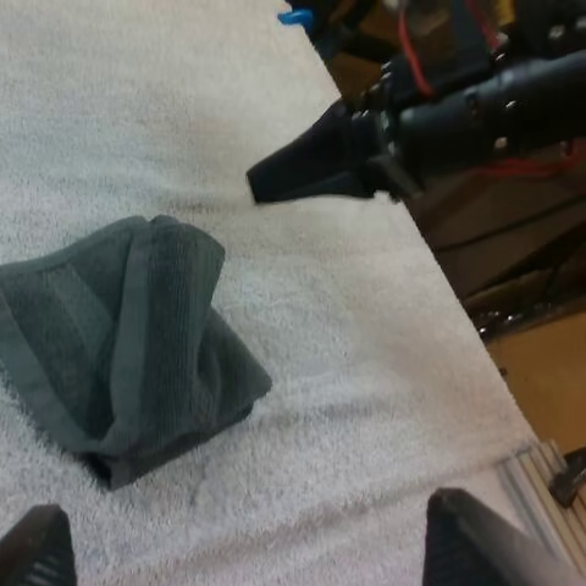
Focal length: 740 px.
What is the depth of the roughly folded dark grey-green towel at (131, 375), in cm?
37.6
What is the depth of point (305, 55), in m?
0.633
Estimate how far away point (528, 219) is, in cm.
89.7
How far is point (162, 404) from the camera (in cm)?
35.1
